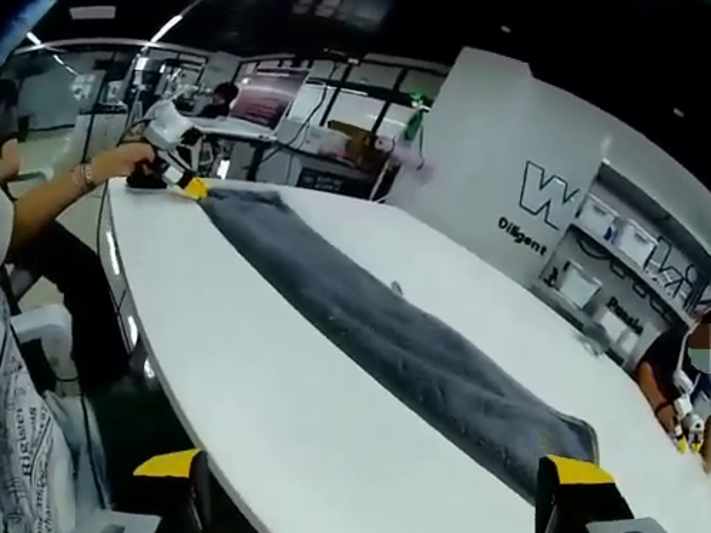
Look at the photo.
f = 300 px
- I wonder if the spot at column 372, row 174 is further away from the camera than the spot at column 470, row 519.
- yes
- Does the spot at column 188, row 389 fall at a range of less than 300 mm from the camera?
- yes
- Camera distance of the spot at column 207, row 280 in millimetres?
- Roughly 291 mm from the viewpoint.
